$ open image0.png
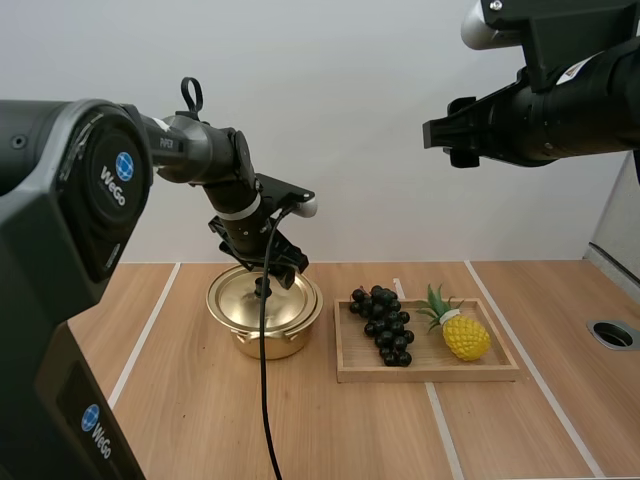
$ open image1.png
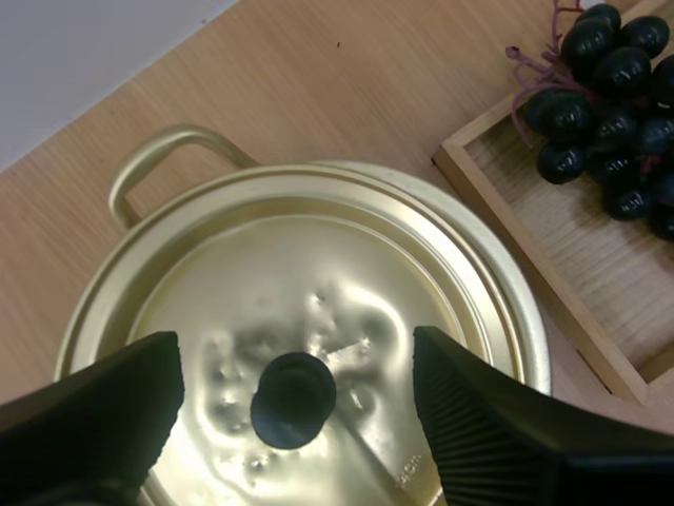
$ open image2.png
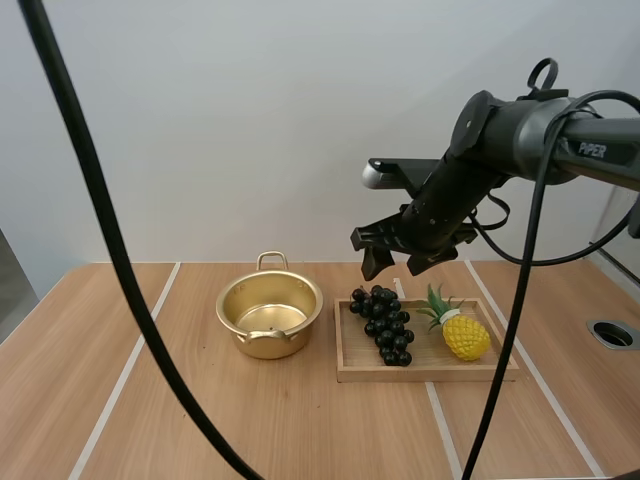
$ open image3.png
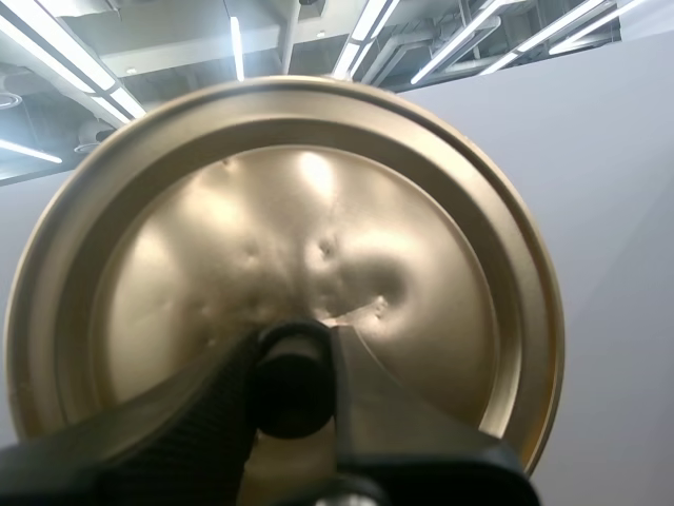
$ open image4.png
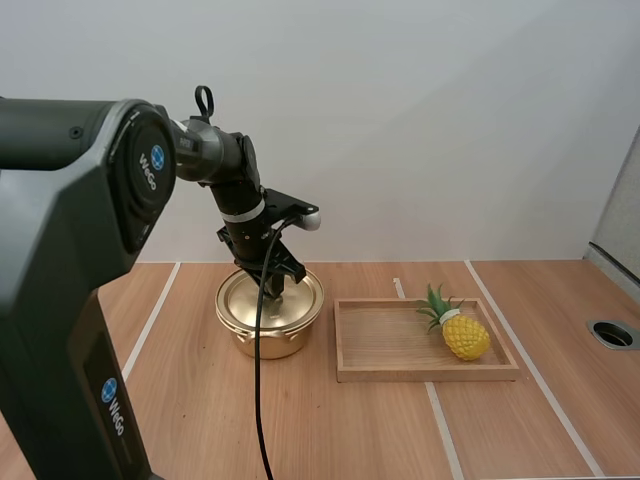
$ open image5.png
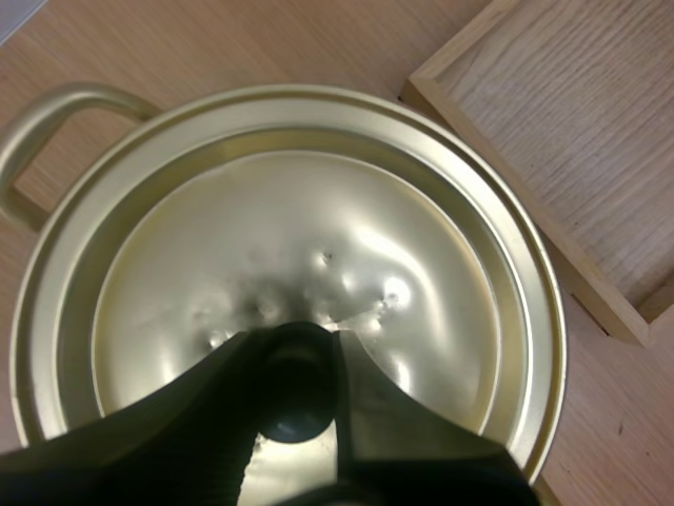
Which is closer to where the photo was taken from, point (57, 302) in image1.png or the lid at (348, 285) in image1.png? The lid at (348, 285) in image1.png.
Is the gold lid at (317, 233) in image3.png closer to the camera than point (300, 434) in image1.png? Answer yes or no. No.
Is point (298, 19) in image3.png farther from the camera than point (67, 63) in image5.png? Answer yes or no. Yes.
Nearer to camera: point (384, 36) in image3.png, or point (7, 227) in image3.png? Point (7, 227) in image3.png.
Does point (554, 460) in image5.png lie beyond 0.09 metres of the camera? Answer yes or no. Yes.
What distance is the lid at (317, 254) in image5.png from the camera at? ~0.143 metres.
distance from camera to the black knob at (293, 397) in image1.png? ~0.125 metres.
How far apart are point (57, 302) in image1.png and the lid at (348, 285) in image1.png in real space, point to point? ~0.184 metres.
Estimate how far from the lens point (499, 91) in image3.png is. ~0.547 metres.
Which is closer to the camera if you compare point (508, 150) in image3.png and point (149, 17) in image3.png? Point (508, 150) in image3.png.
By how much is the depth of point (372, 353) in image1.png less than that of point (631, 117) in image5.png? 0.039 metres.
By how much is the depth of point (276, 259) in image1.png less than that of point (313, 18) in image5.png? 0.037 metres.
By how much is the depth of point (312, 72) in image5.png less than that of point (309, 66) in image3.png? 4.591 metres.
